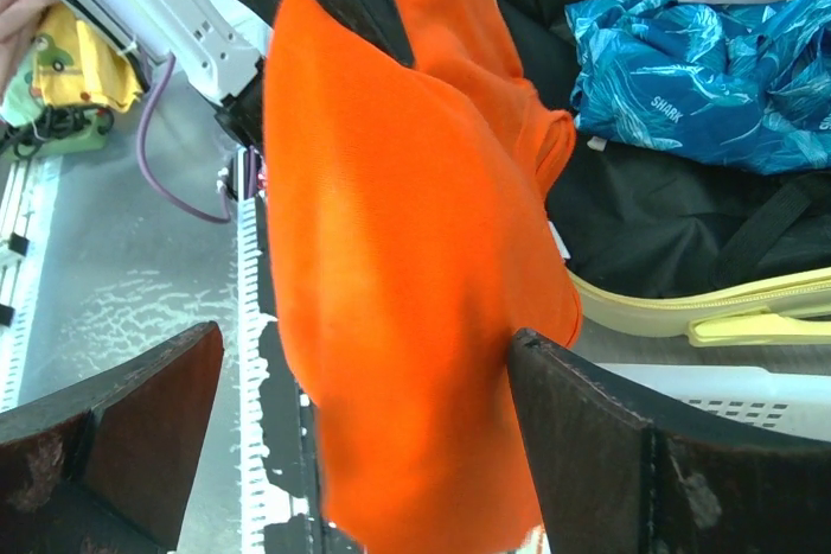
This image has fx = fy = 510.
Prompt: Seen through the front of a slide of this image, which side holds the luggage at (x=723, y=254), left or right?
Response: right

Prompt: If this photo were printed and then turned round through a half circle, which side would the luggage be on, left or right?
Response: left

